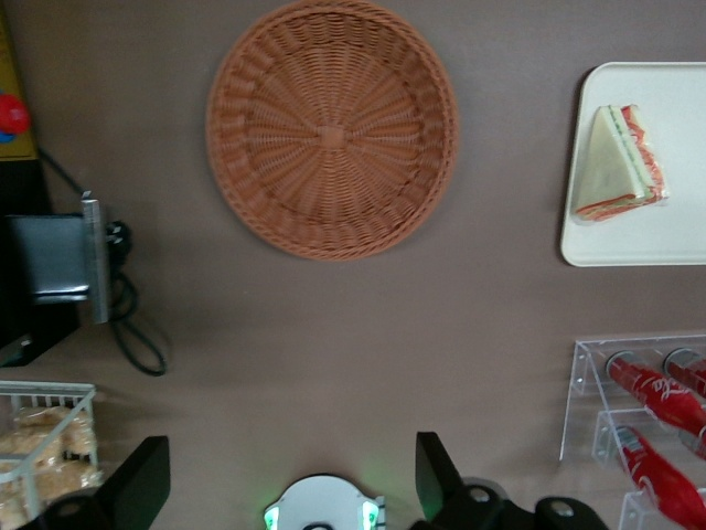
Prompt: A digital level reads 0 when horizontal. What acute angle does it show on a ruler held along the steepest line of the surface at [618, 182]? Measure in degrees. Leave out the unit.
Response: 87

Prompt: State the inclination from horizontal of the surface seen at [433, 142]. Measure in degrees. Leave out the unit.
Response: 48

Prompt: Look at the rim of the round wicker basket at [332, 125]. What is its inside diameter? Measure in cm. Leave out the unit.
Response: 28

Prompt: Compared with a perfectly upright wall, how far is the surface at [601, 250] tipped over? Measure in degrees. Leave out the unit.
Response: 90

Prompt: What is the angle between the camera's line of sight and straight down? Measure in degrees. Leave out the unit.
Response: 15

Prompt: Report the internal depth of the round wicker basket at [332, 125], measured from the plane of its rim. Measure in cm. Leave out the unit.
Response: 4

